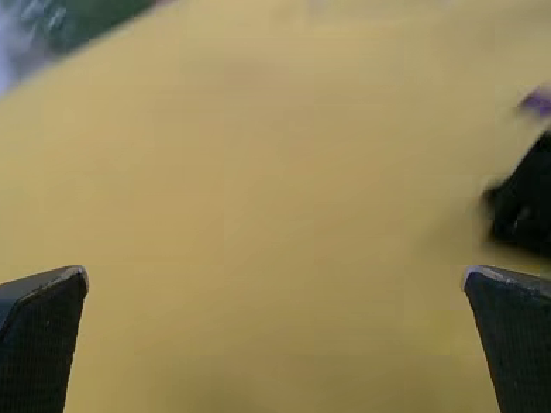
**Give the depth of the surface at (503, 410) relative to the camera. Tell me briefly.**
3.6 inches, roughly.

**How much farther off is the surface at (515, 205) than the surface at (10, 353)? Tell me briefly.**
by 6.0 inches

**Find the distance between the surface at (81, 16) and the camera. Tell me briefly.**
That's 19.0 inches.

